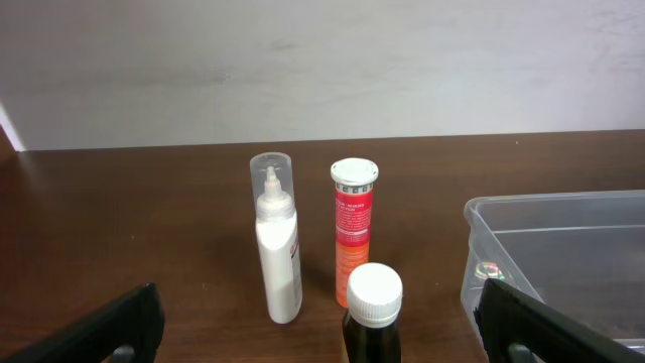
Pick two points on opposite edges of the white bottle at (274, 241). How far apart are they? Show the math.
True size ≈ 2.9 cm
Edges: (258, 243), (297, 240)
Size in the image = sqrt((297 - 258)^2 + (243 - 240)^2) = 39 px
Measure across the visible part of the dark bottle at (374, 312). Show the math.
True size ≈ 2.8 cm
Edges: (346, 312), (397, 313)
Size in the image = sqrt((397 - 346)^2 + (313 - 312)^2) = 51 px
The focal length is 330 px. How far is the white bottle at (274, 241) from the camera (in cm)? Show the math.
Depth = focal length * true size / size in the image = 330 * 2.9 / 39 = 24.5 cm
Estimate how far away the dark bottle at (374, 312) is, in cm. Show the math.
Depth = focal length * true size / size in the image = 330 * 2.8 / 51 = 18.1 cm
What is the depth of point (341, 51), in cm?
55.1
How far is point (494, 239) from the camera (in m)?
0.224
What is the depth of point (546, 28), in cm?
53.9
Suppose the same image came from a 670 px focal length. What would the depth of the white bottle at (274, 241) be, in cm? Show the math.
Depth = focal length * true size / size in the image = 670 * 2.9 / 39 = 49.8 cm
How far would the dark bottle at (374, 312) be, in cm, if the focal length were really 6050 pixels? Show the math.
Depth = focal length * true size / size in the image = 6050 * 2.8 / 51 = 332.2 cm
